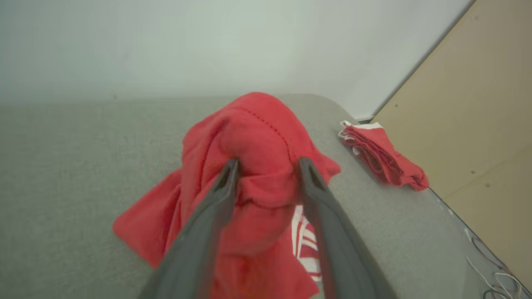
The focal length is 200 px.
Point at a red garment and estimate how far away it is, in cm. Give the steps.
Position in the image: (396, 171)
Opposite edges: (370, 168), (393, 146)
Size in pixels = √((393 - 370)² + (168 - 146)²) = 32 px
Physical size ≈ 5.4 cm
Distance from the camera = focal length × physical size / size in pixels = 200 × 5.4 / 32 = 33.8 cm
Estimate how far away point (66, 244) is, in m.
0.14
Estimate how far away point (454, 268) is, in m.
0.32
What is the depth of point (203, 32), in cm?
41.0
